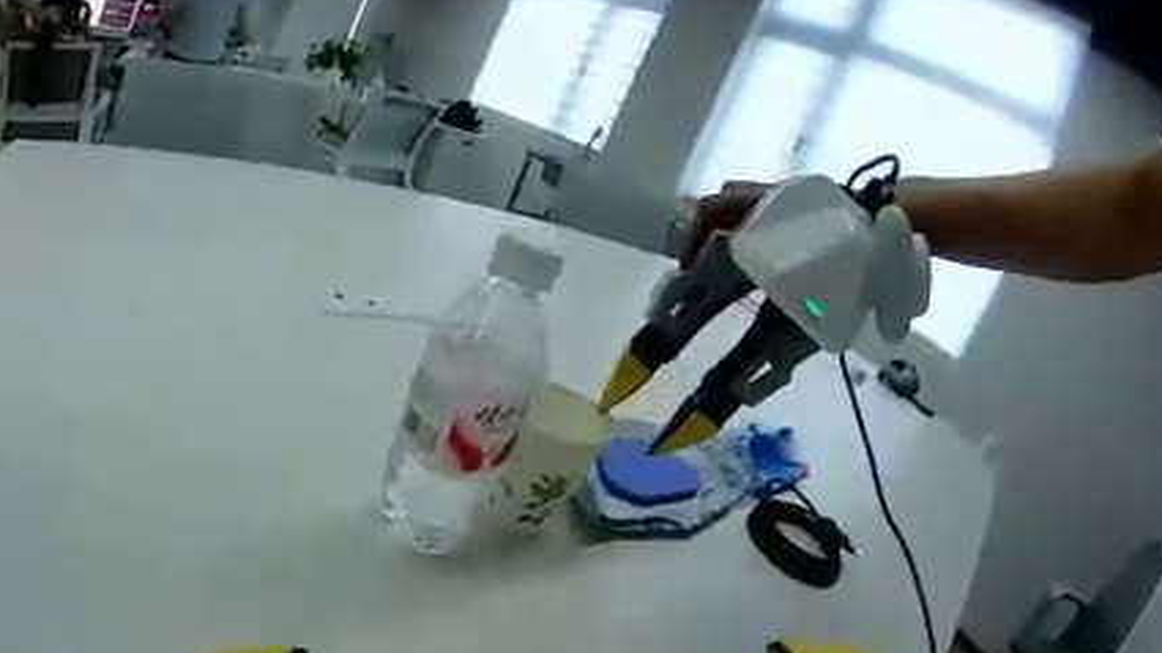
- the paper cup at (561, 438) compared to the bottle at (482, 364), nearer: the bottle
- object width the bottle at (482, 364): 0.054 meters
